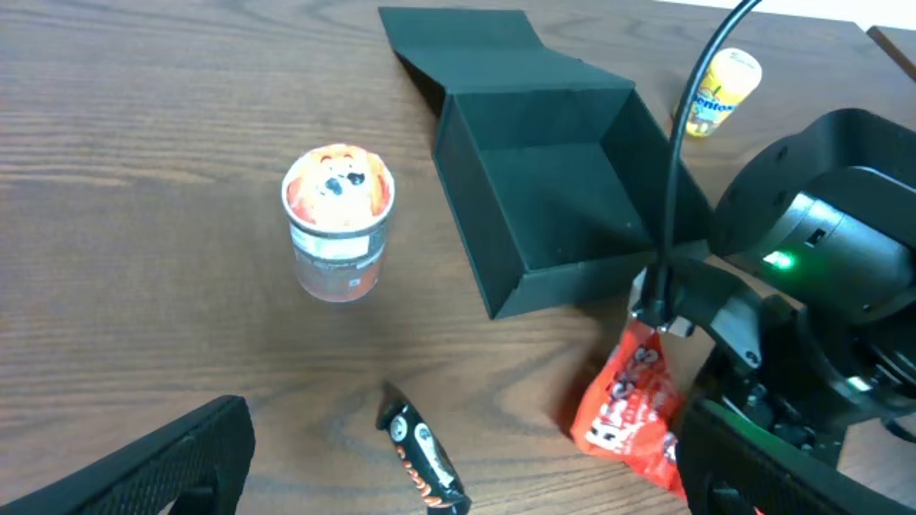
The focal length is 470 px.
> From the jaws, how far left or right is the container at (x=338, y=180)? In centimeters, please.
Left by 7.9 cm
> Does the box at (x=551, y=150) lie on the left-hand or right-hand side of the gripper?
Right
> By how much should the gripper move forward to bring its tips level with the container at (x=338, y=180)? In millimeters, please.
Approx. 221 mm
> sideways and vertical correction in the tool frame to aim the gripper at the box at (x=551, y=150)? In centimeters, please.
Right by 9.6 cm; down by 4.4 cm
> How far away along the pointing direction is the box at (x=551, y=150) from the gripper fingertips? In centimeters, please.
Approx. 42.4 cm
